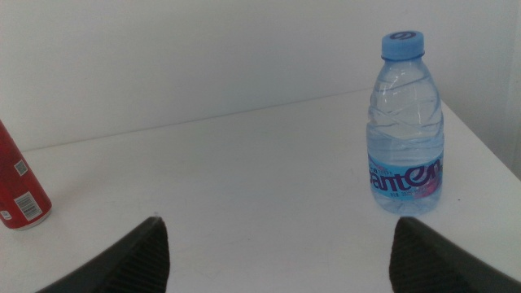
- Estimate the distance between the camera and the red can.
1) 74.0 cm
2) 45.1 cm
- 2
- Check whether the bottle at x=404, y=130 sits less than 10 cm away from the jaw tips.
1) Yes
2) No
- 2
